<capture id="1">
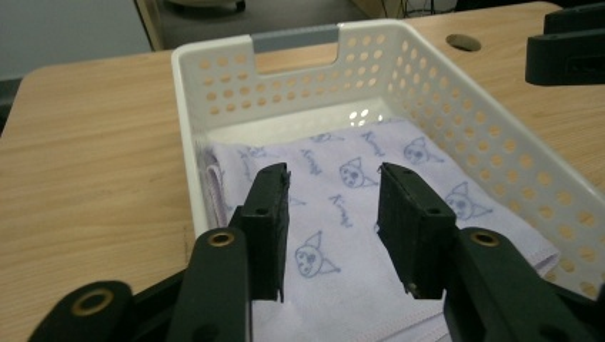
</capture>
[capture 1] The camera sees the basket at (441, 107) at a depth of 26 cm.
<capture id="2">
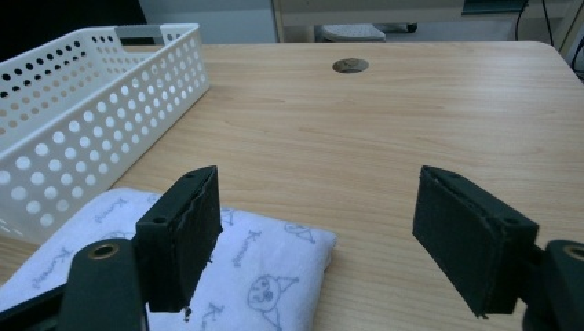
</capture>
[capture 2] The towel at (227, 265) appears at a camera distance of 18 cm.
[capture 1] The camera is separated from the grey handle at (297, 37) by 27 cm.
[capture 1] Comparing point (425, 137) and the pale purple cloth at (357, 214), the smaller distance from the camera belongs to the pale purple cloth at (357, 214).
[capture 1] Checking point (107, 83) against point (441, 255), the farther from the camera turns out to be point (107, 83).
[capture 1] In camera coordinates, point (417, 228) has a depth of 7 cm.
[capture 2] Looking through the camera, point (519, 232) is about 6 cm away.
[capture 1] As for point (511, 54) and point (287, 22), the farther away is point (287, 22).
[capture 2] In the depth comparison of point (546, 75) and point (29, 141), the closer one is point (29, 141).
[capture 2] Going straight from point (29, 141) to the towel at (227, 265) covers 17 cm.
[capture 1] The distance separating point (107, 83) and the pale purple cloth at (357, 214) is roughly 31 cm.
